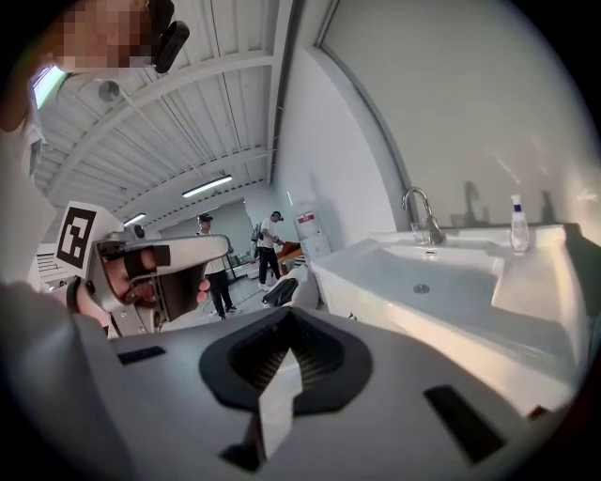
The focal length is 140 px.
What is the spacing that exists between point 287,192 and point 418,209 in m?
2.547

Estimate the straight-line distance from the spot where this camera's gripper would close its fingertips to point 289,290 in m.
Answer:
1.604

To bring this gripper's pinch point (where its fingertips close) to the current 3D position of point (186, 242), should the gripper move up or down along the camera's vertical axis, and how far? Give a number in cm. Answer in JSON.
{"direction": "up", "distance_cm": 5.0}

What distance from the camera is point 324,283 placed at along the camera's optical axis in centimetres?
83.4

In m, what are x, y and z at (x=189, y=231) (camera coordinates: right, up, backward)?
(-3.038, 0.237, -3.533)

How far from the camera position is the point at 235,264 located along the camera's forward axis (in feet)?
12.288

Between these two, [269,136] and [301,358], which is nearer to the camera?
[301,358]

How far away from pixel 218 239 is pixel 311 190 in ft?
5.861

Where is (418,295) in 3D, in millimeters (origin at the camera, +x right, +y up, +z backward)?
(310, -140, -278)

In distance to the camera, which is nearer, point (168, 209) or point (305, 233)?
point (305, 233)

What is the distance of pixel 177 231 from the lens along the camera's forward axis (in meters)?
3.455

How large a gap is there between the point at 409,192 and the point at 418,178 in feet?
1.077

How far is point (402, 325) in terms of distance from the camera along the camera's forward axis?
0.235 meters

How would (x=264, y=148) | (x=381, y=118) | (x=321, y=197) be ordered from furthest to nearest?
1. (x=264, y=148)
2. (x=321, y=197)
3. (x=381, y=118)

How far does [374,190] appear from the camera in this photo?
32.12 inches

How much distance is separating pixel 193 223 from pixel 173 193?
3.685ft

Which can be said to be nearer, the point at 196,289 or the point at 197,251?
the point at 197,251

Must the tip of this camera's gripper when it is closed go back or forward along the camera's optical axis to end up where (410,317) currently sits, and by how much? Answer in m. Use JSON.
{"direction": "forward", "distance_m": 0.109}

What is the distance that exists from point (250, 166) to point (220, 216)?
5.230 feet

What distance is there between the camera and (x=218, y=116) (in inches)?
58.86

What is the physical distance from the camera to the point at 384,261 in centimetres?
56.5

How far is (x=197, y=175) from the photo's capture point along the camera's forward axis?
2.519 metres

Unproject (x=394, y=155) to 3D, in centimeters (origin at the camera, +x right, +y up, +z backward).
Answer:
(61.7, 52.2, -69.6)

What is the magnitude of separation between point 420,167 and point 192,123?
2.548 meters

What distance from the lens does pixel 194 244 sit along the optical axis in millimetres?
122

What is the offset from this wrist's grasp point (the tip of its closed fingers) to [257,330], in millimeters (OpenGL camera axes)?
(-15, 0, 33)

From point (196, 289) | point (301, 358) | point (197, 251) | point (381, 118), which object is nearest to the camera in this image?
point (301, 358)
